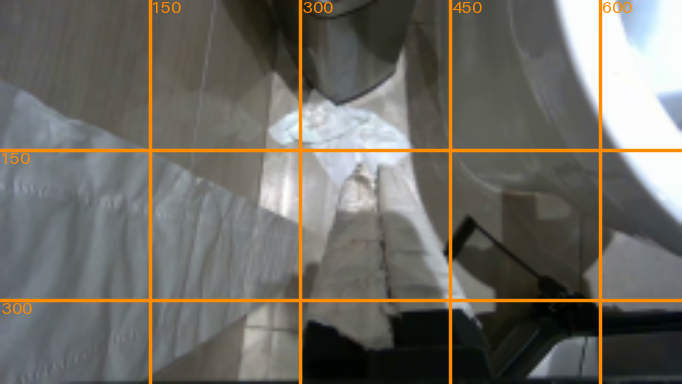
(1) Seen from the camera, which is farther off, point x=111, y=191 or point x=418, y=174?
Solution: My answer is point x=418, y=174.
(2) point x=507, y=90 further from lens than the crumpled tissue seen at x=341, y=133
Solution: No
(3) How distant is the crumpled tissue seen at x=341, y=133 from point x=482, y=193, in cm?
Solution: Around 28.8 centimetres, point to point.
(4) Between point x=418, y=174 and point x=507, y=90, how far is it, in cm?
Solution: ~25.4 centimetres
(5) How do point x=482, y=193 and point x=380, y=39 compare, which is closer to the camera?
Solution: The closer one is point x=380, y=39.
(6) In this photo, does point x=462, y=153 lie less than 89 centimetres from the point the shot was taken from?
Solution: Yes
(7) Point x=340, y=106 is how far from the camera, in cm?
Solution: About 66.3 centimetres from the camera.
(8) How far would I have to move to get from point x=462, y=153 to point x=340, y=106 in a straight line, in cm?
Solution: Roughly 24.4 centimetres in a straight line.
